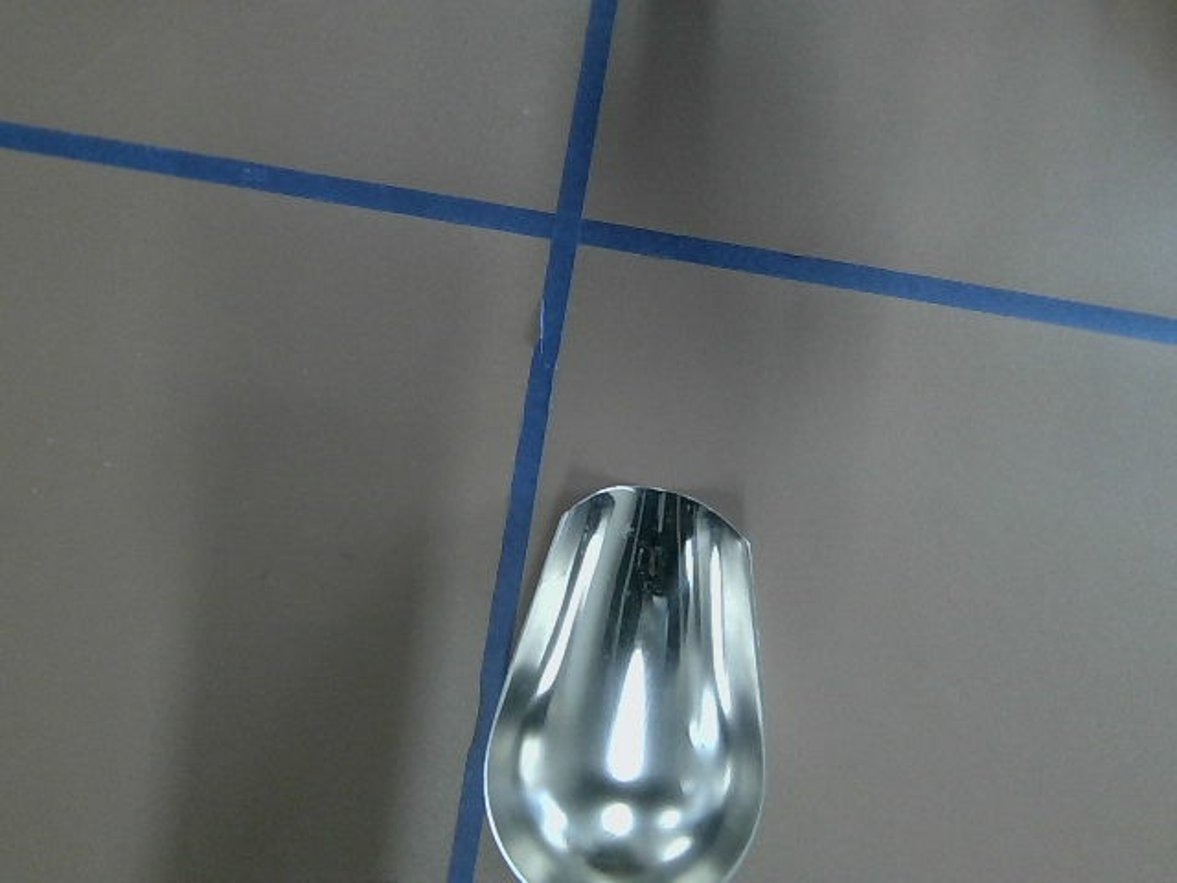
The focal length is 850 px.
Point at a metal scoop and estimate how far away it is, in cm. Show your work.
Location: (633, 718)
Opposite edges: (504, 684), (760, 684)
Span in pixels = 760 - 504 = 256 px
Real span ≈ 9.3 cm
Depth = focal length * real span / span in pixels = 850 * 9.3 / 256 = 30.9 cm
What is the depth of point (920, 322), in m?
0.334
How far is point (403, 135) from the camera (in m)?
0.325
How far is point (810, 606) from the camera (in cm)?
33.4
